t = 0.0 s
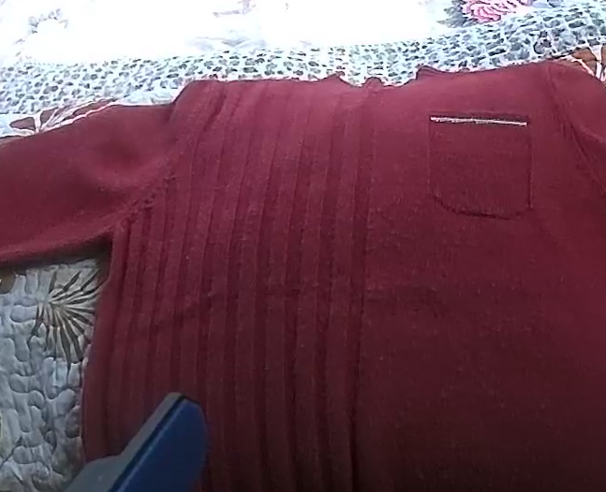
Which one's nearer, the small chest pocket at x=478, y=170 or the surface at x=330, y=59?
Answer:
The small chest pocket at x=478, y=170.
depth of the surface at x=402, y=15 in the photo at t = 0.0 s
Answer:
95.0 centimetres.
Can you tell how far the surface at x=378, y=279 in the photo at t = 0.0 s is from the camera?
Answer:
43.3 centimetres.
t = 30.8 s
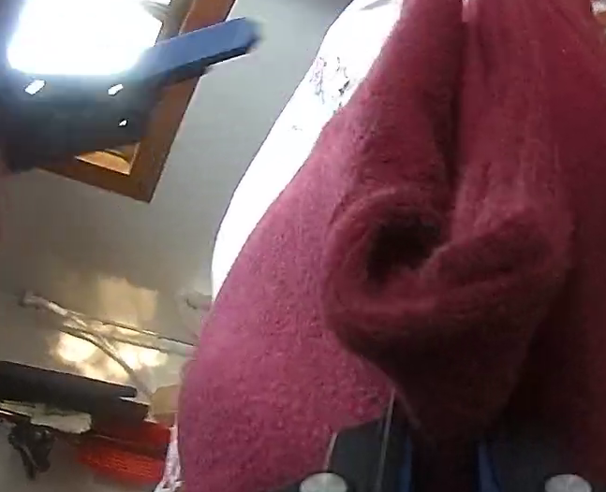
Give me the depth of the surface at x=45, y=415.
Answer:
212.8 centimetres.
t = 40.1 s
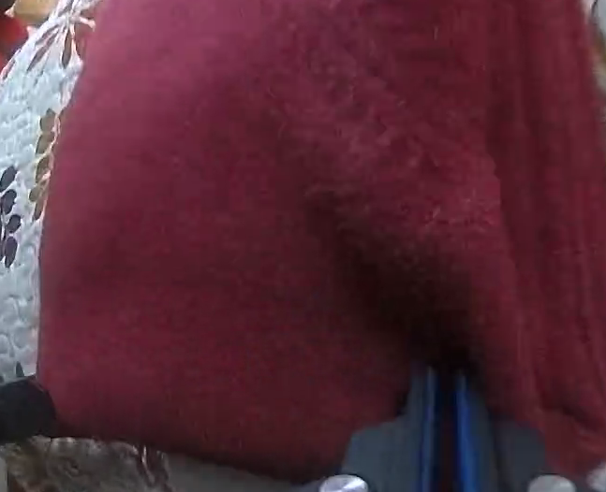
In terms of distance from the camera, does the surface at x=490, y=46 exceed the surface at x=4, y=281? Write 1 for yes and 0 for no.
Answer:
0
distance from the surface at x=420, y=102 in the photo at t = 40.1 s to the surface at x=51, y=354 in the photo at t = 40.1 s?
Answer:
18.0 centimetres.
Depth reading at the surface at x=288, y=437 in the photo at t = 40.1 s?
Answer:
15.5 centimetres.
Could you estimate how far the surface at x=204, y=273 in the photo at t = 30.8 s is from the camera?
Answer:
272.4 centimetres.
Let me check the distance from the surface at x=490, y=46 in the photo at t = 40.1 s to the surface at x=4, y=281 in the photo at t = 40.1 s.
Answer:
43.4 centimetres.
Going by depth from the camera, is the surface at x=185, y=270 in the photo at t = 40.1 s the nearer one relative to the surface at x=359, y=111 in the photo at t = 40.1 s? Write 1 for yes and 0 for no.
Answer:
0
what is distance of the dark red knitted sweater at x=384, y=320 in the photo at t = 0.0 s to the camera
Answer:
41.8 centimetres.
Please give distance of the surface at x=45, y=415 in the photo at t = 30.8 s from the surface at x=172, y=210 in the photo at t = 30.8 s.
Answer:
102.3 centimetres.
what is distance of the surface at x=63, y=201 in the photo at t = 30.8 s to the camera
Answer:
247.8 centimetres.
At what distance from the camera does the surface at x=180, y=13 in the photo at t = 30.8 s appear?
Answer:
193.4 centimetres.
